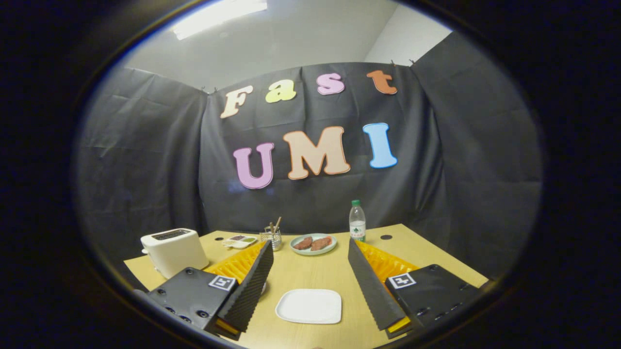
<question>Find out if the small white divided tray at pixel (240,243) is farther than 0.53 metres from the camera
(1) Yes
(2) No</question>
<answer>1</answer>
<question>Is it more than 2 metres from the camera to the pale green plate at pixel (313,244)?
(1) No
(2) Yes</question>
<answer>1</answer>
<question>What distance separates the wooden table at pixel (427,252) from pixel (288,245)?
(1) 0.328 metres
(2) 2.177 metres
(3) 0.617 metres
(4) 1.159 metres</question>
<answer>3</answer>
